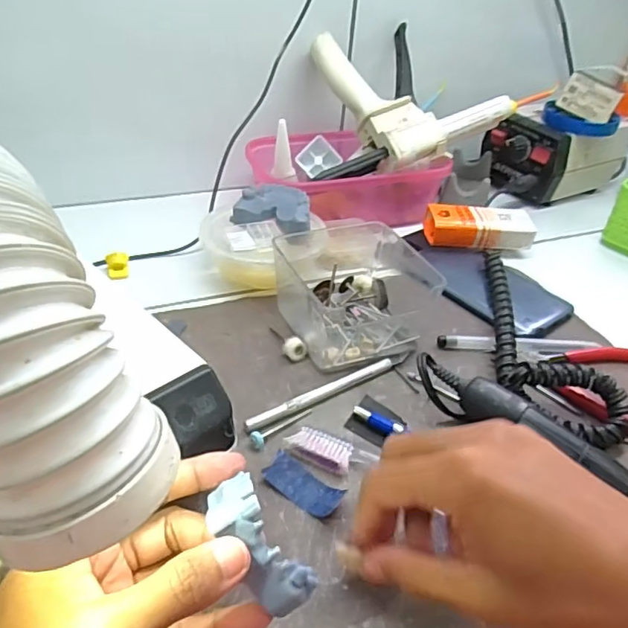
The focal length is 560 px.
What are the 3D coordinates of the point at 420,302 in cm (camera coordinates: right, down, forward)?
(8.8, -1.0, 46.6)

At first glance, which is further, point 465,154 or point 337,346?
point 465,154

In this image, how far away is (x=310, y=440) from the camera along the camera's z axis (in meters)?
0.33

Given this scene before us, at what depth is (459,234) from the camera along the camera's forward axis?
514mm

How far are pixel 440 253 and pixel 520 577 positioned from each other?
1.153 feet

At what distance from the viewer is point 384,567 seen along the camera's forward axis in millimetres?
254

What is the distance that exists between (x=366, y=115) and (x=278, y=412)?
1.038 ft

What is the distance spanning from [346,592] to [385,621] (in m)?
0.02

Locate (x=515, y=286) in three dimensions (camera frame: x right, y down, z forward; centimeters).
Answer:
(17.3, -2.4, 48.6)

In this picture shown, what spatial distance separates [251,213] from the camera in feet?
1.53

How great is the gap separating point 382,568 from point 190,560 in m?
0.09

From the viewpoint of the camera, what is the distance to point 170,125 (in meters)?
0.66

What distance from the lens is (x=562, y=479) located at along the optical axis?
0.744 feet

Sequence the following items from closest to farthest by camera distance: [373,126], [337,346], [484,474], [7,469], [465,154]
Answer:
[7,469] < [484,474] < [337,346] < [373,126] < [465,154]

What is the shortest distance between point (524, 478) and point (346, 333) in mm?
203

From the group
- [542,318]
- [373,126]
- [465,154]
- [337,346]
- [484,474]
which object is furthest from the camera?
[465,154]

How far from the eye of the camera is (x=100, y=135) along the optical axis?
0.63 m

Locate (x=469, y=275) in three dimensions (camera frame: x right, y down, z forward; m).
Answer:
(0.136, -0.033, 0.492)

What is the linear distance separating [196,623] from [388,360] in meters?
0.21

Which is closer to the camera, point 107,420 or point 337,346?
point 107,420

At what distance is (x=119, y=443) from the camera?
17.1cm

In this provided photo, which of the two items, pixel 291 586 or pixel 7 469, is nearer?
pixel 7 469

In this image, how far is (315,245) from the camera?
0.46 m
